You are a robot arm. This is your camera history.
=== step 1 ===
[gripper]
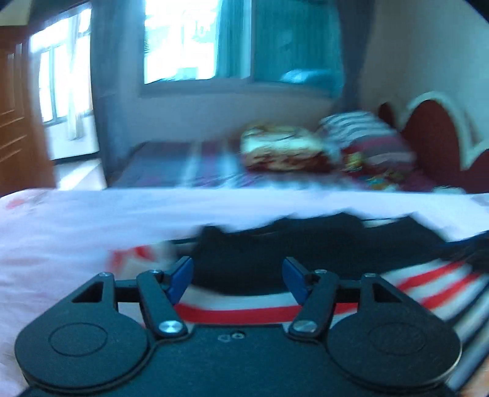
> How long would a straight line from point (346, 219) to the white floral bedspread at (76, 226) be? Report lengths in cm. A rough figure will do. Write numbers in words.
thirty-eight centimetres
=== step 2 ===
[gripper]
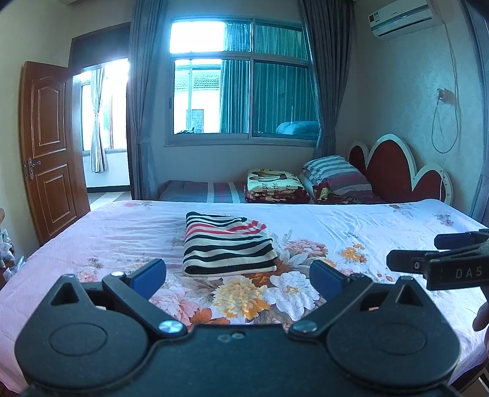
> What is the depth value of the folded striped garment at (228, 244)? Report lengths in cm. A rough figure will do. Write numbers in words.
fifty centimetres
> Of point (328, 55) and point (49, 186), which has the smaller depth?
point (49, 186)
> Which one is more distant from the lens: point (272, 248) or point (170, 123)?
point (170, 123)
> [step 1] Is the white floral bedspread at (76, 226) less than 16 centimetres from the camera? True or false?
false
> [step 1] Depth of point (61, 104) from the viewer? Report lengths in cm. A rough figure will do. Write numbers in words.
two hundred forty-three centimetres
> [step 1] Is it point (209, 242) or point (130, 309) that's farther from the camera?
point (209, 242)
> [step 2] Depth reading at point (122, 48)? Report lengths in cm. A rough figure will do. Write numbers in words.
one hundred sixty-four centimetres
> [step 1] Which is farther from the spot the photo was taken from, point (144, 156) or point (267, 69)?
point (267, 69)
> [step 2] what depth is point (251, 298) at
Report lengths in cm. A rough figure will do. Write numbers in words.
thirty-eight centimetres
